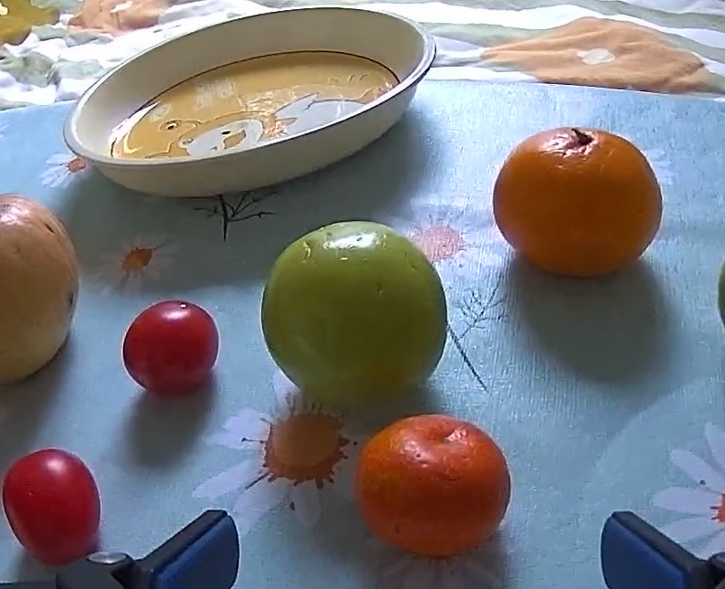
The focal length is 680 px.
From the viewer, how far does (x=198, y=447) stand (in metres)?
0.209

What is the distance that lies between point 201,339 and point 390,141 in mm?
162

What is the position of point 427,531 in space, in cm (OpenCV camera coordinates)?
(1.5, 5.7, 15.7)

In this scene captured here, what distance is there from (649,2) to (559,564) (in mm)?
1055

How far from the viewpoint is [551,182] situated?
0.222m

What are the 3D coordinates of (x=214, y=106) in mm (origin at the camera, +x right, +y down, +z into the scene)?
(-87, -111, 383)

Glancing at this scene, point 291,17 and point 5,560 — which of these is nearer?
point 5,560

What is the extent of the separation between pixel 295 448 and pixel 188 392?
48mm

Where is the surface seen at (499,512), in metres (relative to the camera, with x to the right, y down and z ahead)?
(0.033, 0.053, 0.157)

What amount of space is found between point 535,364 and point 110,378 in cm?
15.1

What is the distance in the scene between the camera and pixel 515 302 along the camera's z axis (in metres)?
0.238

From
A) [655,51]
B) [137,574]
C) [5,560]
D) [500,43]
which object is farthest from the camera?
[500,43]

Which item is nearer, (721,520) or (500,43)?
(721,520)

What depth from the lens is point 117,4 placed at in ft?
4.195

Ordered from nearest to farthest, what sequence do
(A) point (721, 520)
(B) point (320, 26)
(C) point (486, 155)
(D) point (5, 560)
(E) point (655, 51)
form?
(A) point (721, 520) → (D) point (5, 560) → (C) point (486, 155) → (B) point (320, 26) → (E) point (655, 51)

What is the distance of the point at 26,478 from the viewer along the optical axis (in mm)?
176

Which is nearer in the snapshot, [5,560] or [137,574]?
[137,574]

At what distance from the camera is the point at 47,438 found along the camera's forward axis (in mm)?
220

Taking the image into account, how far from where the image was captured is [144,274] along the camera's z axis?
0.282 m

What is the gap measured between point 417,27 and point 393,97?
3.51 inches

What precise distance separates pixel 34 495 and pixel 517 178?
18.6cm

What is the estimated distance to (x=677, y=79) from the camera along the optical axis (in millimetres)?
739

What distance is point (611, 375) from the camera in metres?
0.208
